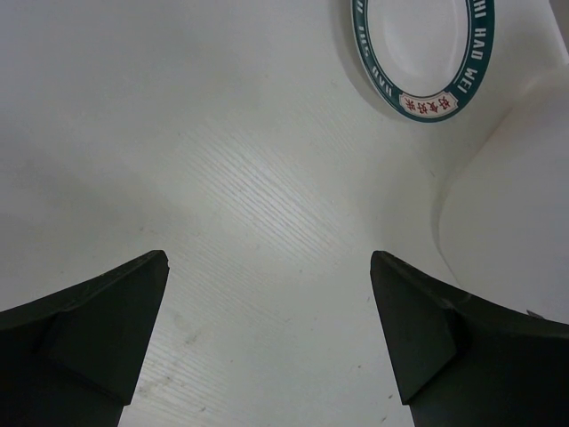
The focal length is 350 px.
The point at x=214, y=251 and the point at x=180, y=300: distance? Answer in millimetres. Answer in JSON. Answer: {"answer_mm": 44}
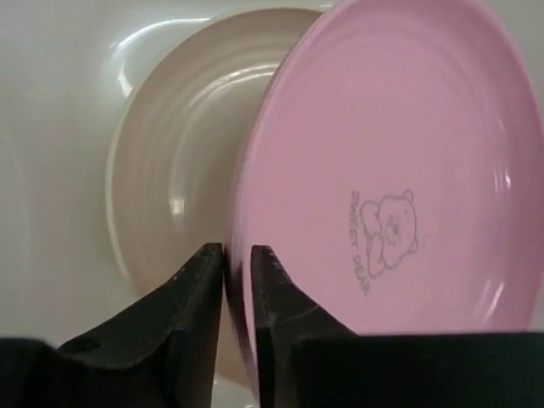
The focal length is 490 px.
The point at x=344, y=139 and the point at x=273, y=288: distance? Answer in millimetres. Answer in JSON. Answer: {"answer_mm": 70}
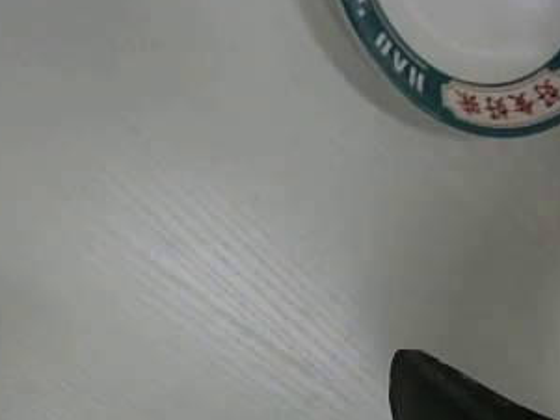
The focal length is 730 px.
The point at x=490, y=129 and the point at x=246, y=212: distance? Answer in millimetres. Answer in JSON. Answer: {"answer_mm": 118}
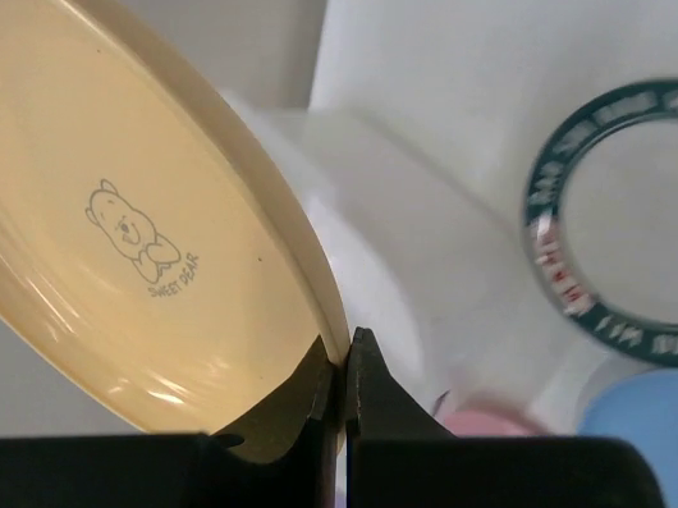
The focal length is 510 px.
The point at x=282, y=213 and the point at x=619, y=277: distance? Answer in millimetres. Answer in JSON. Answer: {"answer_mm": 308}
